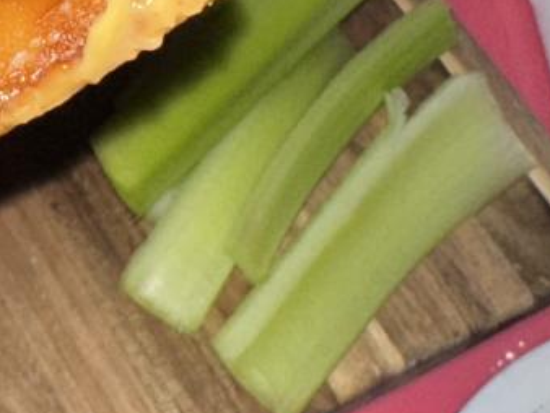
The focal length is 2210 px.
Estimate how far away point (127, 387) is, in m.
0.382
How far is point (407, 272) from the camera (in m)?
0.398
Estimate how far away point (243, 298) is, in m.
0.397
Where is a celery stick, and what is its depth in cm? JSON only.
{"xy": [370, 241], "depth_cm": 39.8}
